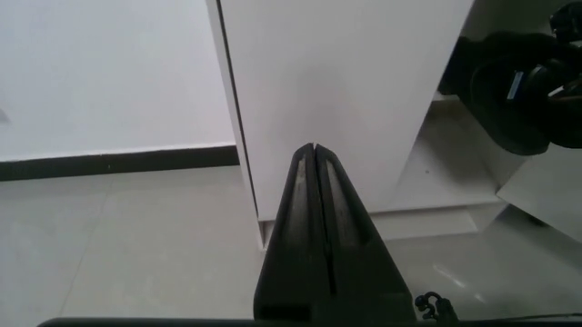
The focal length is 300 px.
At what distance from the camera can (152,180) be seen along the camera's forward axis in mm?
674

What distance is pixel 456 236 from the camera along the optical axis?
1.971 ft

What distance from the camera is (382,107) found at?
321 millimetres

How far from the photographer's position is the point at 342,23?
0.251 metres

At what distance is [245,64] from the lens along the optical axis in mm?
271

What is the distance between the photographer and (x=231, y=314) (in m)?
0.508

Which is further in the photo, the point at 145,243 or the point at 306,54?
the point at 145,243

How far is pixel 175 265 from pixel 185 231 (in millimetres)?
71

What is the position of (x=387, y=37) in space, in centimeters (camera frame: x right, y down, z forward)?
(9.2, -11.6, 26.3)

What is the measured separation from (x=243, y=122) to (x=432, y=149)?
1.323 ft

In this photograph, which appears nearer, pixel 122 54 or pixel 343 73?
pixel 343 73

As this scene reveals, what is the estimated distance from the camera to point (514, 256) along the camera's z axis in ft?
1.881

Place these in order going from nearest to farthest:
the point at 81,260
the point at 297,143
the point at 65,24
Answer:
the point at 297,143 → the point at 65,24 → the point at 81,260

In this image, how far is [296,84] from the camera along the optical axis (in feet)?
0.953

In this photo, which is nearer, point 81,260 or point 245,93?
point 245,93

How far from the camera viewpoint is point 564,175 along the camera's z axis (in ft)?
1.314

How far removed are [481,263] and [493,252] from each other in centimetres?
4.2

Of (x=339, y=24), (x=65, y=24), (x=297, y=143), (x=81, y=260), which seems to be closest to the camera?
(x=339, y=24)

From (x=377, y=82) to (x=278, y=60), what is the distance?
0.339 feet

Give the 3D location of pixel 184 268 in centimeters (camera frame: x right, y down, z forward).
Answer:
(-19.2, 19.3, 55.9)

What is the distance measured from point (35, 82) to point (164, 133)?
227mm

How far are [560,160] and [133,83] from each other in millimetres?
685

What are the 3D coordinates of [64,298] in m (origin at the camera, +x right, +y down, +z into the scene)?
(-0.399, 0.239, 0.530)
